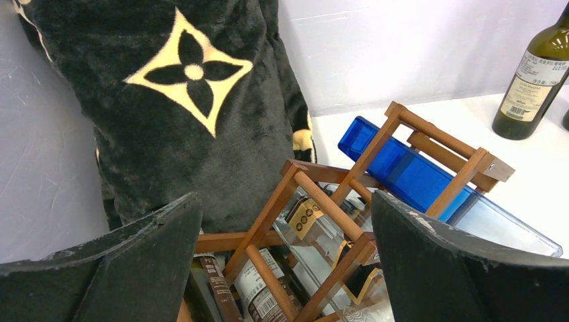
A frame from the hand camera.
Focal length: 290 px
Of pixel (41, 133) and pixel (415, 71), which is a longer way from the camera?
Pixel (415, 71).
what's the real distance pixel (305, 164) to pixel (344, 37)
I need it in centimeters.
About 42.2 centimetres.
Let me know the depth of pixel (353, 36). I need it in centimeters.
About 62.1 centimetres.
Give me the difference in range between pixel (344, 37) and pixel (305, 164), the first being farther. I need it in centimeters.
About 30.9 centimetres.
Find the depth of pixel (346, 43). I need it in centimeters.
About 63.1 centimetres.
How far does the camera sit from pixel (339, 45)? I need it in centimeters.
About 63.5 centimetres.
